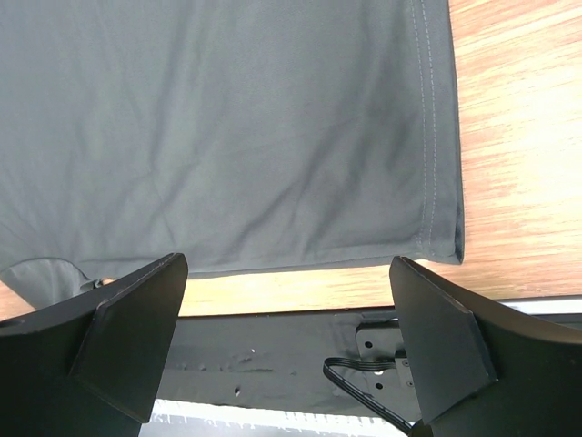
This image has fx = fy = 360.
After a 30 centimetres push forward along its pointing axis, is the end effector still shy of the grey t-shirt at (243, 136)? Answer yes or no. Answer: No.
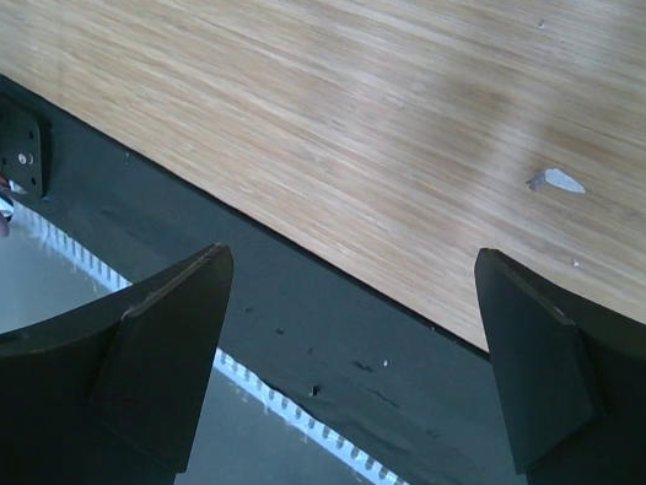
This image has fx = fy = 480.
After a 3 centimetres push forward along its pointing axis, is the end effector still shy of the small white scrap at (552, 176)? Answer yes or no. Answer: Yes.
